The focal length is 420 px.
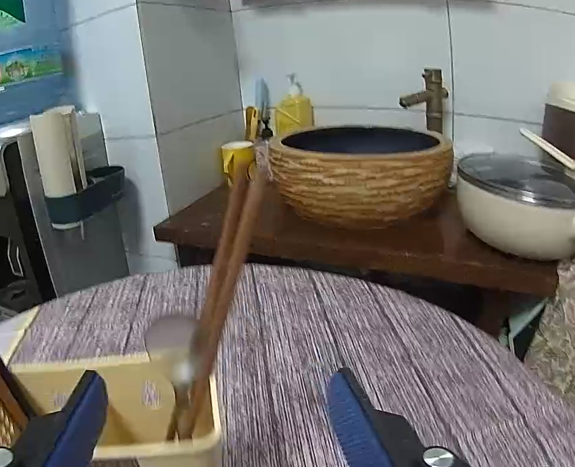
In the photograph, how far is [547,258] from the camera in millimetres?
597

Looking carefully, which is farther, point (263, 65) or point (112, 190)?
point (263, 65)

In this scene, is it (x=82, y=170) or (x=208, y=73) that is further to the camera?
(x=208, y=73)

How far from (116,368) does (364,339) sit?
31.9 centimetres

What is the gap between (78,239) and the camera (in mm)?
798

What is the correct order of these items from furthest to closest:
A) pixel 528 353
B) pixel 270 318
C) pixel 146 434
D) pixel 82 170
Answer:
pixel 82 170 → pixel 528 353 → pixel 270 318 → pixel 146 434

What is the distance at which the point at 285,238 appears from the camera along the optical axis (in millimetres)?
750

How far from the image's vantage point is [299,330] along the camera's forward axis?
0.493 metres

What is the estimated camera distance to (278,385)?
406mm

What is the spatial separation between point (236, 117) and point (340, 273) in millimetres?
610

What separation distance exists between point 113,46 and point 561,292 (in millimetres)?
990

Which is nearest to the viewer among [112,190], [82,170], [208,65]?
[82,170]

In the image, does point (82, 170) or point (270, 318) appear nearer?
point (270, 318)

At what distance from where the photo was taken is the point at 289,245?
740 millimetres

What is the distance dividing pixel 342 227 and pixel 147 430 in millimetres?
583

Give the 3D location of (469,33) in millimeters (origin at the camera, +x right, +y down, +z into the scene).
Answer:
(467, -496, 878)

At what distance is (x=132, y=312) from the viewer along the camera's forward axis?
536 mm

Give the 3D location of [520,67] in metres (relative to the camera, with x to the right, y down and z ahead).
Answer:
(0.594, -0.417, 0.860)

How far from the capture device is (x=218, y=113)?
105.7 centimetres

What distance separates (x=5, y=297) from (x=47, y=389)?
2.885 feet

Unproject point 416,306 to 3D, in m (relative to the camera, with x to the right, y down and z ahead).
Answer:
(0.174, 0.093, 0.530)

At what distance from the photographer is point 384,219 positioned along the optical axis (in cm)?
73.8

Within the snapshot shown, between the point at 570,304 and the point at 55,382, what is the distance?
2.381ft
